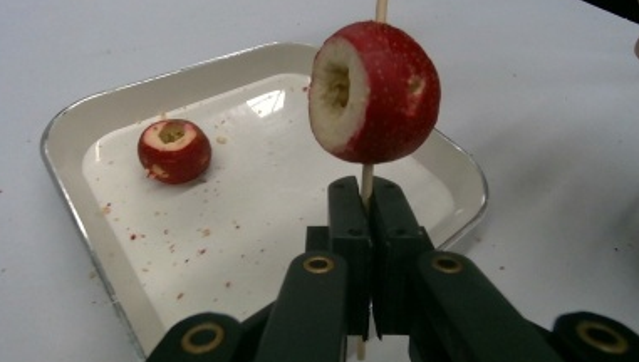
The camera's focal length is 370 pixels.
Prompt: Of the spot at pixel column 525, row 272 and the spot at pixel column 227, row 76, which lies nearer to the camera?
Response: spot at pixel column 525, row 272

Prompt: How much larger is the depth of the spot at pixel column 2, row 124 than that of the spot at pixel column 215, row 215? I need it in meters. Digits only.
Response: 0.025

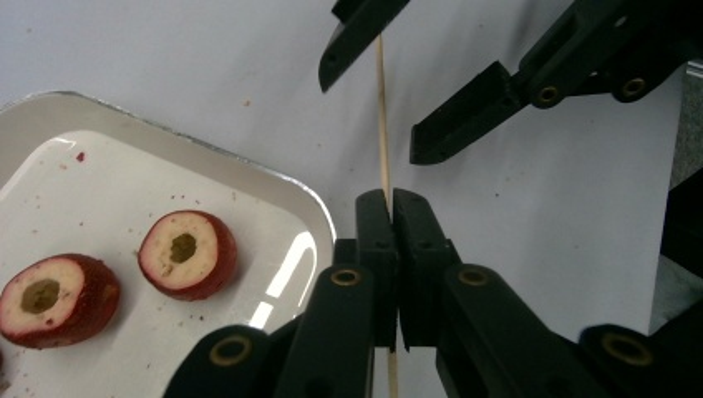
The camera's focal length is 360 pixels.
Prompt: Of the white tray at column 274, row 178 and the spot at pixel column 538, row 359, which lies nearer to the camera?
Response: spot at pixel column 538, row 359

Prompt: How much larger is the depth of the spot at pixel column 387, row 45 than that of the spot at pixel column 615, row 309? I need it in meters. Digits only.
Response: 0.043

